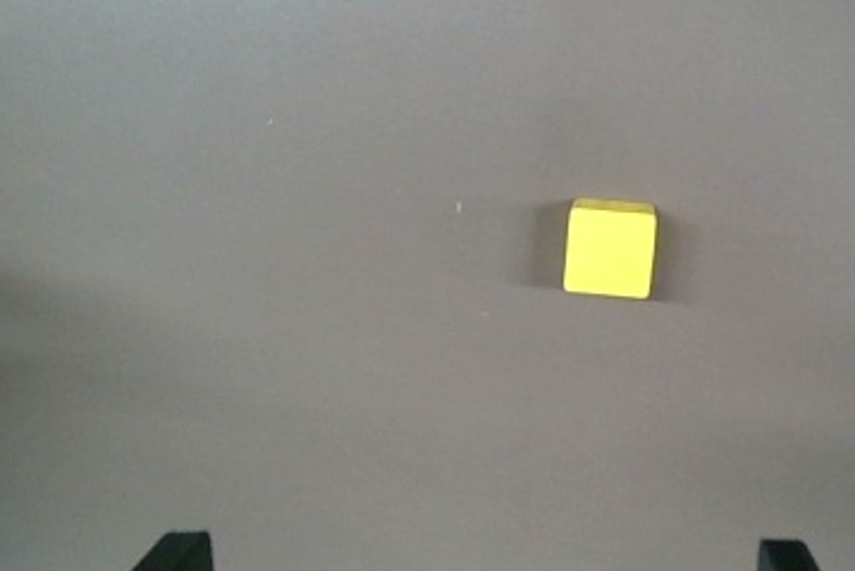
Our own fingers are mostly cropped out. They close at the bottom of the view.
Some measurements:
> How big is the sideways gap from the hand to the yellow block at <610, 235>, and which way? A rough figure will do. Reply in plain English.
The lateral shift required before the jaws line up with the yellow block at <610, 235> is 46 mm right.
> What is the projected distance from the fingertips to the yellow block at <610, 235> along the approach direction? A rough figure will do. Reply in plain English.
The approach-axis offset between the TCP and the yellow block at <610, 235> is 373 mm.
